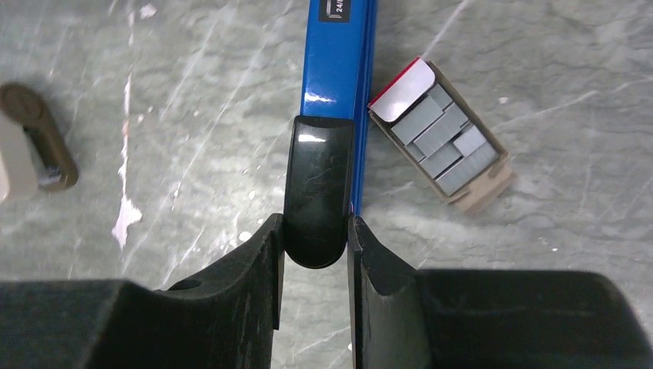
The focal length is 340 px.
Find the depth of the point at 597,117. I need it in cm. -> 17.7 cm
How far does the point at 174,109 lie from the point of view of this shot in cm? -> 19.8 cm
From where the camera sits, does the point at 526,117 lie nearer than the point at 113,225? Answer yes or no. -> yes
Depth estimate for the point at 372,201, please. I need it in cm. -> 20.1 cm
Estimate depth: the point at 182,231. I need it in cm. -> 21.8 cm
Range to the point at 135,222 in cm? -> 22.0 cm
